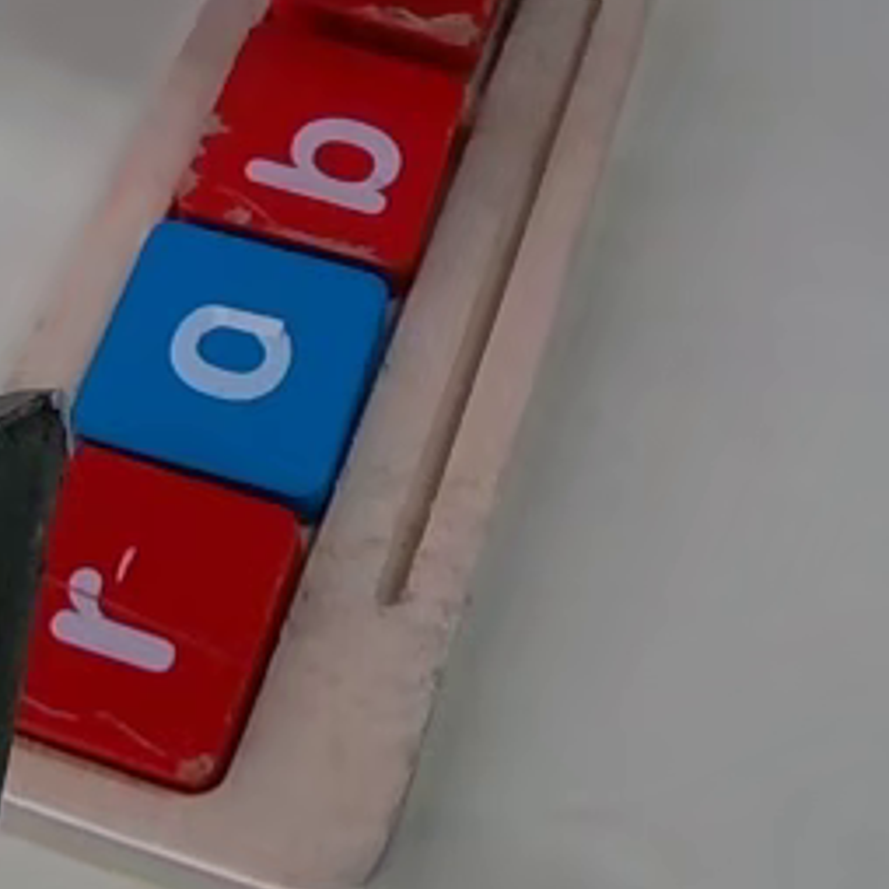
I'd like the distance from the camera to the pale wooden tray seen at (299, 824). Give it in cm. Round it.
Roughly 15 centimeters from the viewpoint.

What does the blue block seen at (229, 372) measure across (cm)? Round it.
3 centimeters wide.

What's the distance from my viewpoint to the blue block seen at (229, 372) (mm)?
Maybe 166 millimeters.

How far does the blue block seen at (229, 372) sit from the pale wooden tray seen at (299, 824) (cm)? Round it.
roughly 5 centimeters

